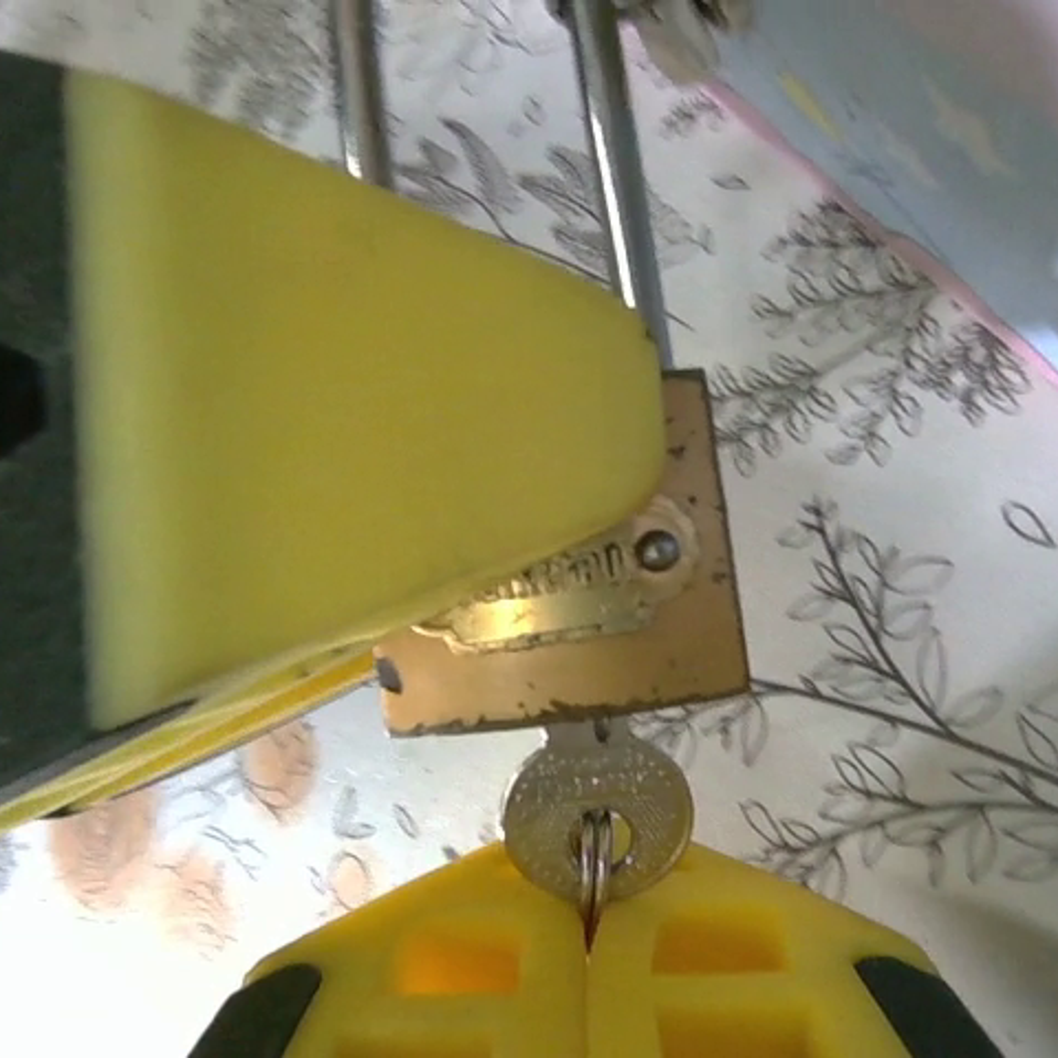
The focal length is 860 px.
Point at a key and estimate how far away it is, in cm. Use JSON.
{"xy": [598, 781], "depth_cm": 6.9}
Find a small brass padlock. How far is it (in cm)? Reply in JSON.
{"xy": [627, 622], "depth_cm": 6.4}
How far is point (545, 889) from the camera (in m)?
0.072
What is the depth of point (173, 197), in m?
0.045
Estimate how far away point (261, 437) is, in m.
0.046
